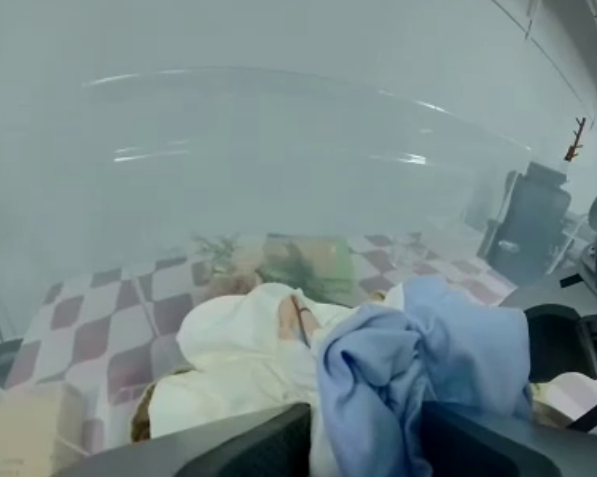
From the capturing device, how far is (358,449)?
0.058 metres

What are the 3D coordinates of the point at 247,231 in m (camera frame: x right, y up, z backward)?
(-0.111, 0.017, -0.543)

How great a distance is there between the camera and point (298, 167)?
533 millimetres

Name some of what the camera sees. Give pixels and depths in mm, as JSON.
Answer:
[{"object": "bunched garment", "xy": [401, 377], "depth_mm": 75}]

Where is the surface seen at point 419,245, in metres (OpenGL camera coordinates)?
(0.308, -0.010, -0.570)

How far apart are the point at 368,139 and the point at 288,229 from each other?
0.281 m

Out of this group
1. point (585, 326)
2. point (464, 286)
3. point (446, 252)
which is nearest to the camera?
point (585, 326)

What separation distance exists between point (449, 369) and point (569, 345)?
0.084 metres

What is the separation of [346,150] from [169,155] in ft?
1.189

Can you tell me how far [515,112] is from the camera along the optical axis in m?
0.607

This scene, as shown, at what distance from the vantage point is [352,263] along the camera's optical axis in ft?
1.564

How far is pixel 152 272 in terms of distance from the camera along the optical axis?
45.8cm

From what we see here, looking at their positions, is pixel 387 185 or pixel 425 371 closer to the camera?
pixel 425 371

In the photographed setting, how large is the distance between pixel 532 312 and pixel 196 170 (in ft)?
1.784

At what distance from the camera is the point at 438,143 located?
591 mm

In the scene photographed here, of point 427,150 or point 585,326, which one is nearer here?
point 585,326

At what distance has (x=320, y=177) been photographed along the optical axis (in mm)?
549

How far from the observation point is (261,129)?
0.493 m
